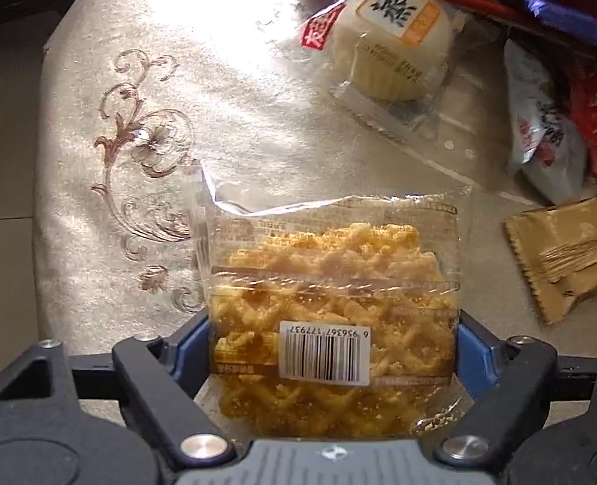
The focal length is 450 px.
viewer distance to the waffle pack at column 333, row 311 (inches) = 5.0
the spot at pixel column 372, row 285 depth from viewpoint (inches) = 5.1
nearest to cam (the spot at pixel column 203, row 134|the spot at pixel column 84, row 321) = spot at pixel column 84, row 321
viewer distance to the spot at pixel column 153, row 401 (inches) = 3.0
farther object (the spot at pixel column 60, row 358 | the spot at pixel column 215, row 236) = spot at pixel column 215, row 236
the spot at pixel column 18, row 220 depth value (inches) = 18.4
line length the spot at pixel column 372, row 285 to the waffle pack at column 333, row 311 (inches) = 0.5
